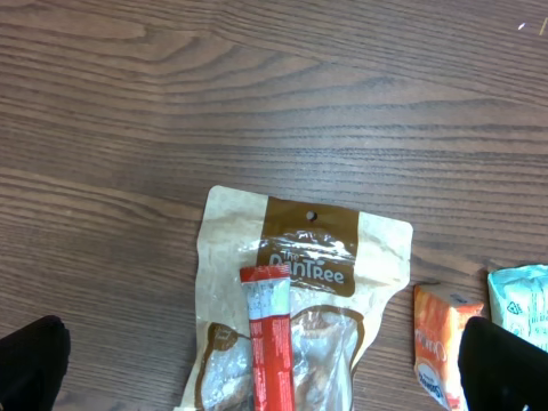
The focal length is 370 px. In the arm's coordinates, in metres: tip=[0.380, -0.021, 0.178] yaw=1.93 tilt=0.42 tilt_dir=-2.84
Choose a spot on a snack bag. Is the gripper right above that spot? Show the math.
Snack bag: at (343, 247)
Going straight down, the gripper lands at: (252, 246)
Offset right in the picture ~ 0.065 m
Offset up in the picture ~ 0.000 m
Picture right, in the arm's axes = (cos(yaw), sin(yaw)) = (cos(1.93), sin(1.93)) = (-0.352, 0.936)
Picture up, in the arm's axes = (-sin(yaw), cos(yaw)) = (-0.936, -0.352)
Move = offset right * picture right + offset up * picture up = 0.065 * (-0.352, 0.936) + 0.000 * (-0.936, -0.352) = (-0.023, 0.061) m
Goal = tip + move = (0.380, -0.021) + (-0.023, 0.061) = (0.357, 0.040) m
Length of the move = sqrt((-0.023)**2 + 0.061**2) = 0.065 m
Lined up (within 0.02 m)? 0.065 >= 0.02, so no
